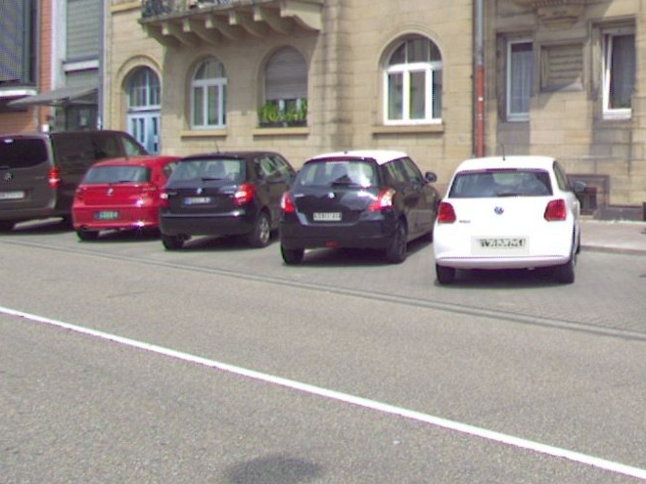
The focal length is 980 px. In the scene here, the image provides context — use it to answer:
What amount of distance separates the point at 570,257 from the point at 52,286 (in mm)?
6212

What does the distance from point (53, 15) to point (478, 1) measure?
19111 mm

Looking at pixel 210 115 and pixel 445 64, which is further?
pixel 210 115

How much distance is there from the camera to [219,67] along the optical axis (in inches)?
1136

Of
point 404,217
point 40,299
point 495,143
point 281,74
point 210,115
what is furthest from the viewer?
point 210,115

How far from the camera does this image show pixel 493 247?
10956 millimetres

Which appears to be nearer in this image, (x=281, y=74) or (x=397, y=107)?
(x=397, y=107)

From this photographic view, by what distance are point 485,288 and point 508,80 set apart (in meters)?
8.15

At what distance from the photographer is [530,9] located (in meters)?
17.5

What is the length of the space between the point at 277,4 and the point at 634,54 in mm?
8319

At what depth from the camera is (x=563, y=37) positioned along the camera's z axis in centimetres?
1703

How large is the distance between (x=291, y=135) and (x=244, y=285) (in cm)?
1028

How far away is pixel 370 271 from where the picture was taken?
13187 mm

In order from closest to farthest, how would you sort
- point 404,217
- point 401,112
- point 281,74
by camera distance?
point 404,217, point 401,112, point 281,74

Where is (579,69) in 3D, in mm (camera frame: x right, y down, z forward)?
(4608, -2978, 16944)

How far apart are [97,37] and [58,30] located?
6.73 feet

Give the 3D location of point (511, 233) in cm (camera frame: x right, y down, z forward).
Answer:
(212, -8, 1083)

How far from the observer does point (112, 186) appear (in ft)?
58.6

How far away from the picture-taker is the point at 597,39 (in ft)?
54.3

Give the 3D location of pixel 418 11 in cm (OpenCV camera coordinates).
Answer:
(196, -465, 1995)

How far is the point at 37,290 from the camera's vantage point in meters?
12.3

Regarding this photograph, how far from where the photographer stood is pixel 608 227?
16197 mm

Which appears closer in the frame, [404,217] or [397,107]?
[404,217]
